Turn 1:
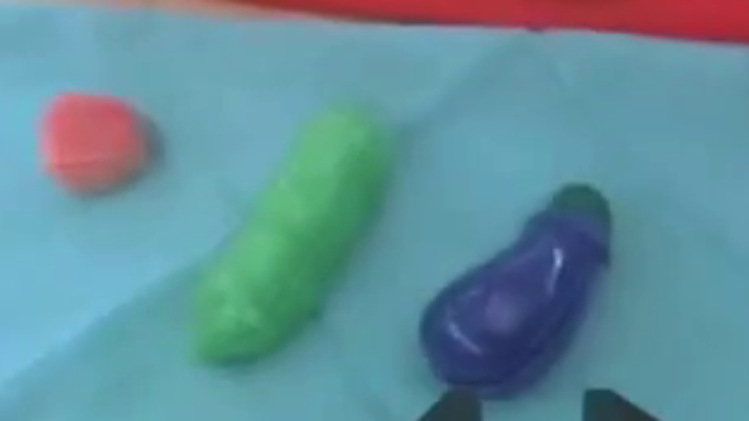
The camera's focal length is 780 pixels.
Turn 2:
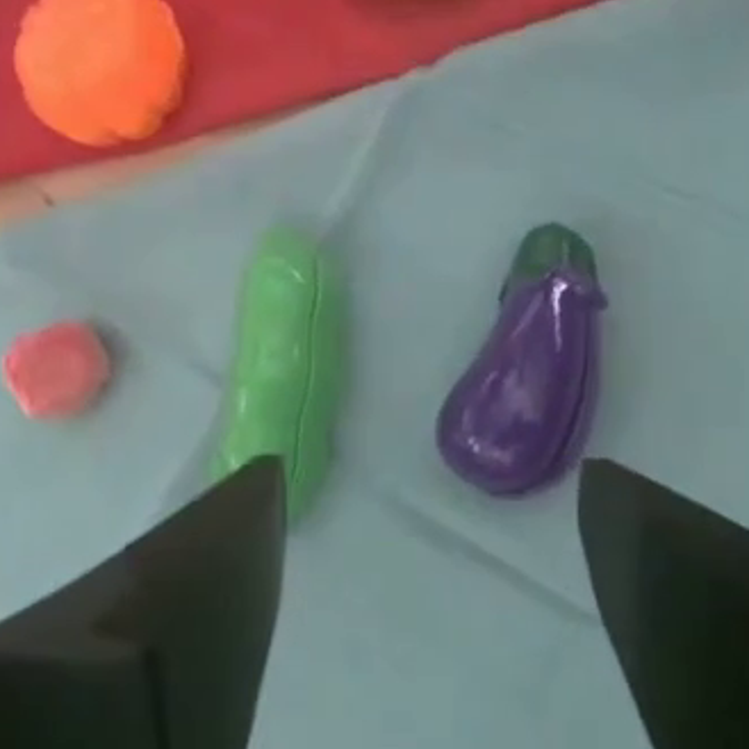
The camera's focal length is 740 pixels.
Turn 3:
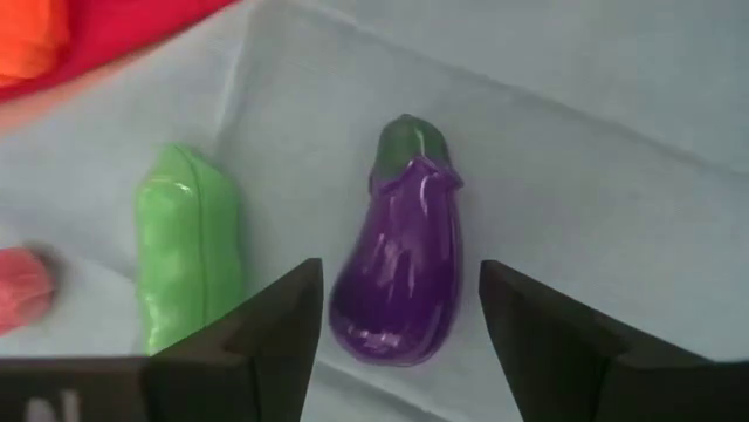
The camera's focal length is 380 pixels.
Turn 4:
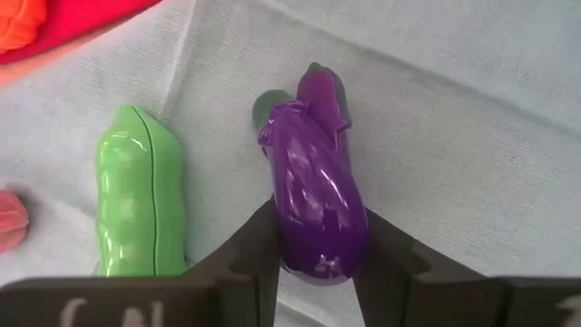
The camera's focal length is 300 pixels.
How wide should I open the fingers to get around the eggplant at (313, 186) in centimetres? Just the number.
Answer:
2.3
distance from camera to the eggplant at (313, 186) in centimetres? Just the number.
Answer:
7.9
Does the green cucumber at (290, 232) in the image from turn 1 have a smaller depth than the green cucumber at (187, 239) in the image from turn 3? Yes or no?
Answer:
no
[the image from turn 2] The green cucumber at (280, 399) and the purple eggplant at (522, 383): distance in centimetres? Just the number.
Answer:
6.5
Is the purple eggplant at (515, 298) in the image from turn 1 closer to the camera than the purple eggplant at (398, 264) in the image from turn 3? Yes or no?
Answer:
no
